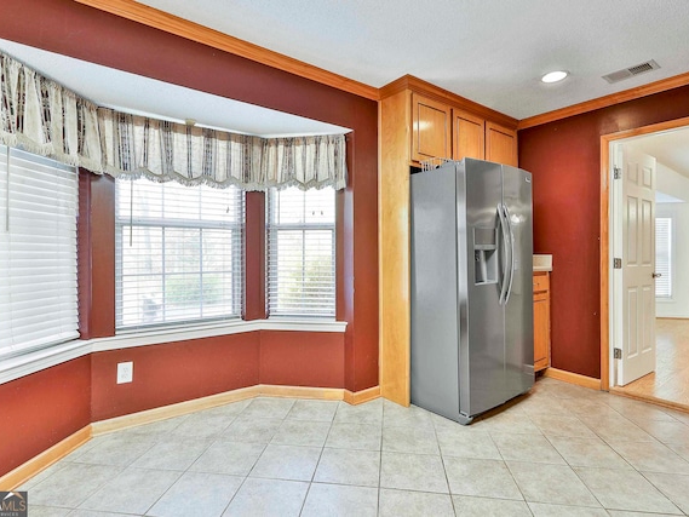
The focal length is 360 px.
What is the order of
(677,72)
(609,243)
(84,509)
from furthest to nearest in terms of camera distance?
(609,243) > (677,72) > (84,509)

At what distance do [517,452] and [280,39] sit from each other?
2772 millimetres

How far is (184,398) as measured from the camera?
8.38 feet

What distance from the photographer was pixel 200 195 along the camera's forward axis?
8.83ft

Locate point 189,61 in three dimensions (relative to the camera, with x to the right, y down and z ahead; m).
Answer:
(-0.88, -1.12, 2.03)

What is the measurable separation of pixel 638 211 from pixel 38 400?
4.53 meters

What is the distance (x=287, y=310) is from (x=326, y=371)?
1.89 ft

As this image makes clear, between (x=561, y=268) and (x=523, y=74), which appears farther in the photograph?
(x=561, y=268)

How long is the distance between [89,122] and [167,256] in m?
0.94

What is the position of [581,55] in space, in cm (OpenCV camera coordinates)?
(150, -129, 231)

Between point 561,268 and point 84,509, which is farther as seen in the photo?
point 561,268

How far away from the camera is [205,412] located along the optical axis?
2.58 m

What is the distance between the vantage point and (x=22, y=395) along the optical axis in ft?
5.89

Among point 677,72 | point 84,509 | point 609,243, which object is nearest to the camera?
point 84,509

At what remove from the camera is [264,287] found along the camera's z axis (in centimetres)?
292

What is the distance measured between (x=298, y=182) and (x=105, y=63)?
135cm

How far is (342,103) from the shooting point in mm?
2666

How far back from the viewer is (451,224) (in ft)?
8.03

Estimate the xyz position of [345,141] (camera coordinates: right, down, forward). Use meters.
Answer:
(0.01, -0.90, 2.78)

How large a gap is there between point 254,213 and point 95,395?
161 centimetres

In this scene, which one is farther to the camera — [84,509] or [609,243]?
[609,243]

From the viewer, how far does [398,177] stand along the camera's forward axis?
2.73m

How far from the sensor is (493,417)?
2.54m
